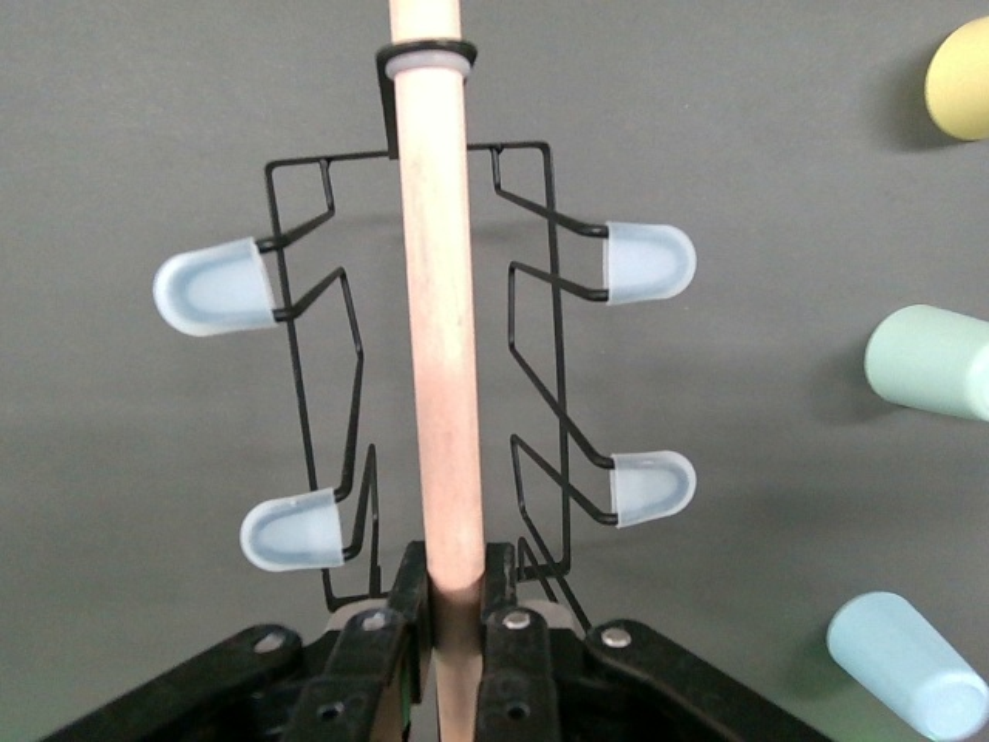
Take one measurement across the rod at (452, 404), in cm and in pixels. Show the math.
Physical span ≈ 1.3 cm
Edge pixels: (417, 406), (477, 403)
Span in pixels = √((477 − 417)² + (406 − 403)²) = 60 px
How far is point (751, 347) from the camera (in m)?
0.424
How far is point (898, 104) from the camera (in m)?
0.396
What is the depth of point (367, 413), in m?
0.419
